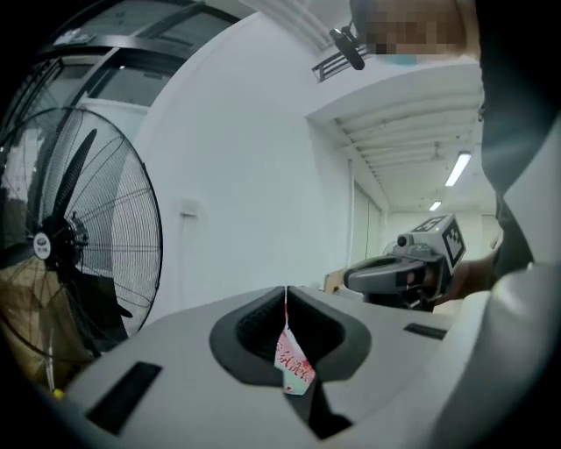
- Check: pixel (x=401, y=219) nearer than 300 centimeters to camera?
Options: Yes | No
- No
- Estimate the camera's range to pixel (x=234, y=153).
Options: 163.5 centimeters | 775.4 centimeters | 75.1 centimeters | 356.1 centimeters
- 75.1 centimeters
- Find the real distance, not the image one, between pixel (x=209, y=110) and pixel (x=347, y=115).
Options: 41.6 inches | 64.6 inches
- 64.6 inches
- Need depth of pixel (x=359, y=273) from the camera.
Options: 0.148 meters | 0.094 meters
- 0.148 meters
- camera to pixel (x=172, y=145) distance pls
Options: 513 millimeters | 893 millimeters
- 513 millimeters
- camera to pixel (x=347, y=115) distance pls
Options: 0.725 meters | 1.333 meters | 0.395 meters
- 1.333 meters
